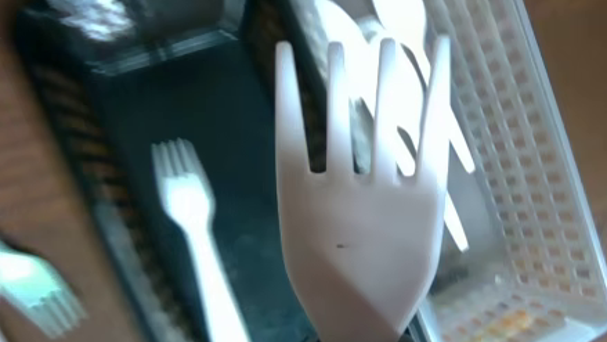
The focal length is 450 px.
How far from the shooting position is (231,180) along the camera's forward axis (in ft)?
0.988

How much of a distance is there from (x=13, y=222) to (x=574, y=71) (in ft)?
1.423

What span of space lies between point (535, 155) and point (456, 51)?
9.8 cm

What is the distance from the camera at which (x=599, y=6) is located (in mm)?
383

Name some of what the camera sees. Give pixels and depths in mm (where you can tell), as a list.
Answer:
- teal plastic fork (25, 283): 275 mm
- white plastic fork (356, 227)

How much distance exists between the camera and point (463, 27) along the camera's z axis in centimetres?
31.3

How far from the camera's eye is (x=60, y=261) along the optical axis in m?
0.284

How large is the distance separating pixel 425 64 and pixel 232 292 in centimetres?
21.4

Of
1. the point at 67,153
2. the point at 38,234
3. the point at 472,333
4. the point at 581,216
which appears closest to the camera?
the point at 67,153

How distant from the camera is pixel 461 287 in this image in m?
0.337

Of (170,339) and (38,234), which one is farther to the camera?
(38,234)

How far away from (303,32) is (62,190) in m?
0.176

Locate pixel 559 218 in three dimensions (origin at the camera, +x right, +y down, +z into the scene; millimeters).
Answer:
(170, 31, 280)

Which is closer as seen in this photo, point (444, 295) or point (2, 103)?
point (2, 103)

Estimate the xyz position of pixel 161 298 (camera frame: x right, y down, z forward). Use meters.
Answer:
(-0.078, 0.071, 0.254)

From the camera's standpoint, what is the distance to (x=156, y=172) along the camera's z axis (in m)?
0.292

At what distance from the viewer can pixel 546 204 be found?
28.8cm

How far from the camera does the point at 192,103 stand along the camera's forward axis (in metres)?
0.300
